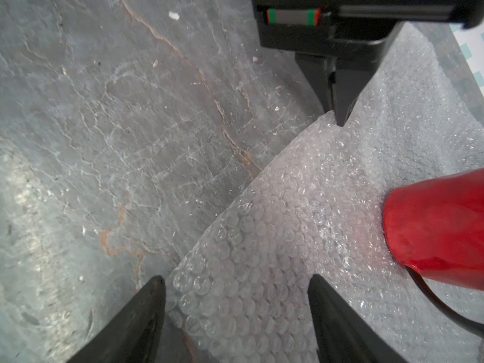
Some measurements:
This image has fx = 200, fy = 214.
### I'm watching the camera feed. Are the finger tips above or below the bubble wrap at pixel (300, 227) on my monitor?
Below.

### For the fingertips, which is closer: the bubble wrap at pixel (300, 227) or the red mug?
The bubble wrap.

